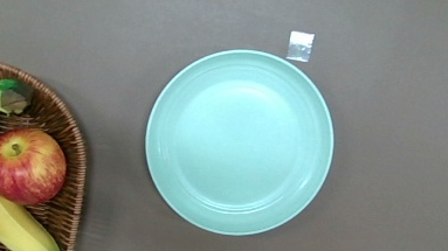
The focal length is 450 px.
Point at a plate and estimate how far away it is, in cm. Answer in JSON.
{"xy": [239, 145], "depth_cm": 49.8}
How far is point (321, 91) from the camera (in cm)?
49.3
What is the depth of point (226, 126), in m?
0.493
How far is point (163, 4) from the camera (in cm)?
46.7
